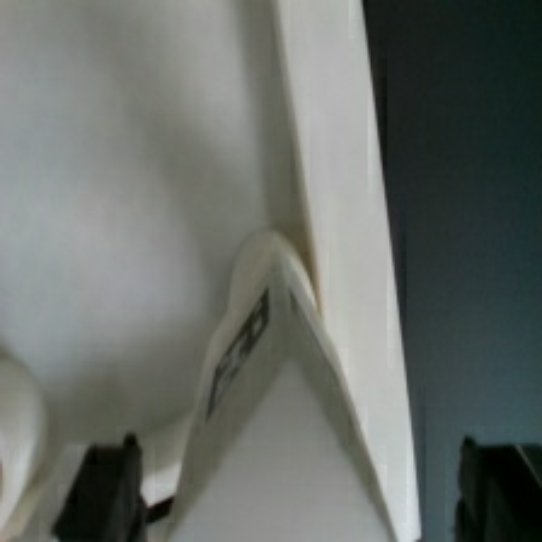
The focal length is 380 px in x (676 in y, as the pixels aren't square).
**Question:** How far back from the lens is pixel (274, 42)? Roughly is fine.
**Answer:** 6 inches

**Question:** Tell me which of pixel (252, 492) and pixel (269, 235) sits nearer to the lens.
**Answer:** Pixel (252, 492)

**Question:** What's the distance from my viewpoint to pixel (376, 267)? Roughly is fine.
**Answer:** 5 inches

